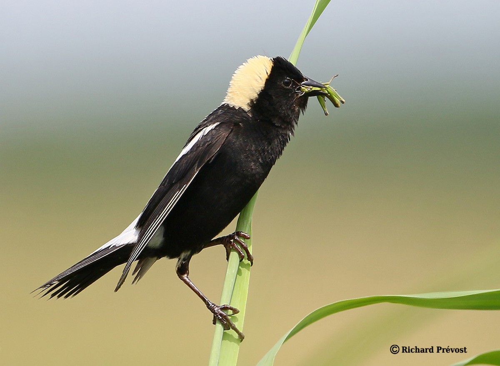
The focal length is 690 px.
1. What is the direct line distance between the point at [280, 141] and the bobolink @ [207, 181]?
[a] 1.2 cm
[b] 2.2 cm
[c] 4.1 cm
[c]
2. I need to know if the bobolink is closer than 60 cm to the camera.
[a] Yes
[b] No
[a]
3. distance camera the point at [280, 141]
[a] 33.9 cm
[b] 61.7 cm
[a]
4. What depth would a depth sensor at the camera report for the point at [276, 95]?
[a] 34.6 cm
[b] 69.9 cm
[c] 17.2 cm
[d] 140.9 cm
[a]
